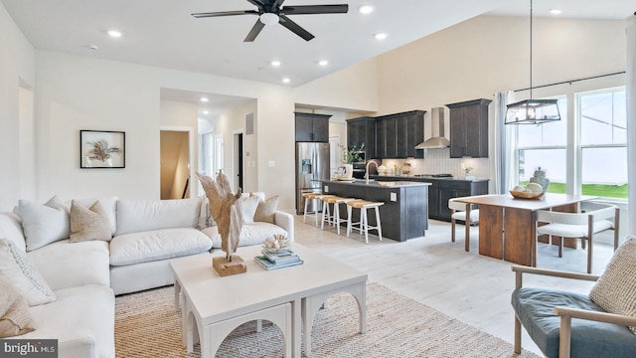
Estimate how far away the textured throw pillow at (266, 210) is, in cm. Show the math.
Edges: (276, 195), (270, 222)
Physical span ≈ 35.4 cm
Span in the image = sqrt((276 - 270)^2 + (222 - 195)^2) = 28 px
Focal length ≈ 320 px
Depth = focal length * physical span / span in the image = 320 * 35.4 / 28 = 404.6 cm
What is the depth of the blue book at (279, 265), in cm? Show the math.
Edges: (255, 260), (303, 261)
Physical span ≈ 34.6 cm
Span in the image = sqrt((303 - 255)^2 + (261 - 260)^2) = 48 px
Depth = focal length * physical span / span in the image = 320 * 34.6 / 48 = 230.7 cm
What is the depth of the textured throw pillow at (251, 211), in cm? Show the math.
Edges: (254, 194), (245, 223)
Physical span ≈ 35.2 cm
Span in the image = sqrt((254 - 245)^2 + (223 - 194)^2) = 30 px
Depth = focal length * physical span / span in the image = 320 * 35.2 / 30 = 375.5 cm
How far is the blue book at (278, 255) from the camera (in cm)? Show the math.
Edges: (263, 256), (297, 255)
Physical span ≈ 25.2 cm
Span in the image = sqrt((297 - 263)^2 + (256 - 255)^2) = 34 px
Depth = focal length * physical span / span in the image = 320 * 25.2 / 34 = 237.2 cm
